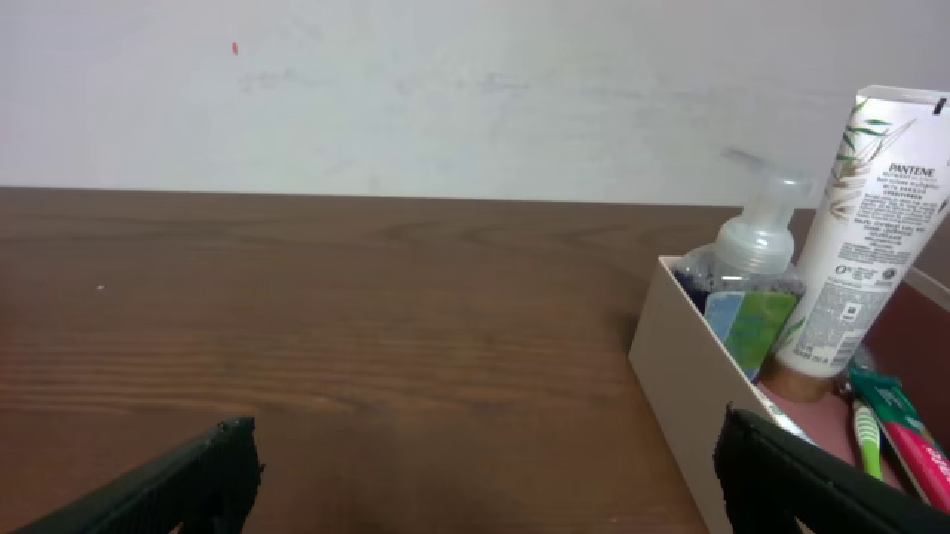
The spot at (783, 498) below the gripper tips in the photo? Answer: Yes.
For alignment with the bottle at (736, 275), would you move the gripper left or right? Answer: Right.
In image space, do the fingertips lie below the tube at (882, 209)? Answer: Yes.
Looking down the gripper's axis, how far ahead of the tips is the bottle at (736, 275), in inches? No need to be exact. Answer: 7 in.
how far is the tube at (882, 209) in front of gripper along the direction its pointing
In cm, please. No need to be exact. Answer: 19 cm.
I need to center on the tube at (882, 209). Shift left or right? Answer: Right.
